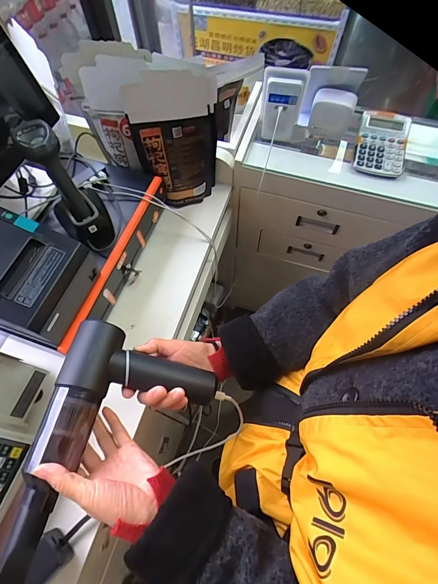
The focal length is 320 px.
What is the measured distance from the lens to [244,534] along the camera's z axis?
297 millimetres

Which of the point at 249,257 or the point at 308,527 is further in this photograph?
the point at 249,257

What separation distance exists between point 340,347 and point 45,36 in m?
1.199

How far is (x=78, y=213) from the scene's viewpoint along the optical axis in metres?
0.568

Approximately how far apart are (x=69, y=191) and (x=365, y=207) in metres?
0.603

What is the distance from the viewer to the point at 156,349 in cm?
42.3

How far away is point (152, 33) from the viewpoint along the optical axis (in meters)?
1.272

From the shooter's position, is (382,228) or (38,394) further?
(382,228)

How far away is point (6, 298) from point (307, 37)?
1.621 metres

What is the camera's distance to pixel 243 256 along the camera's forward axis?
109.1cm

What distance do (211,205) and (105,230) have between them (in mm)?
280

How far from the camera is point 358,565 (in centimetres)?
19.1

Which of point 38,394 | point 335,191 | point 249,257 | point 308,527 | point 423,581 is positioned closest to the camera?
point 423,581

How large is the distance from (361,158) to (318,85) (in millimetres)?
172

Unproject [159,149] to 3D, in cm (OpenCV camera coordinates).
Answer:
(-11.8, -28.5, 63.5)

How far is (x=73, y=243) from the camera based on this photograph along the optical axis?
18.95 inches

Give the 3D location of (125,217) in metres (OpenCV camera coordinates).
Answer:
(-0.196, -0.157, 0.668)

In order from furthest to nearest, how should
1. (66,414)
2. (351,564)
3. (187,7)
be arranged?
(187,7), (66,414), (351,564)

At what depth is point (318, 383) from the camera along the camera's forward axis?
0.929 ft

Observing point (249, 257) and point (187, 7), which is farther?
point (187, 7)

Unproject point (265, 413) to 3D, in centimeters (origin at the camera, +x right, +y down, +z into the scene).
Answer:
(6.3, 16.4, 43.3)

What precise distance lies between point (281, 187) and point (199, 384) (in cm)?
50.6

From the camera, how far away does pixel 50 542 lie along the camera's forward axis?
1.505 ft
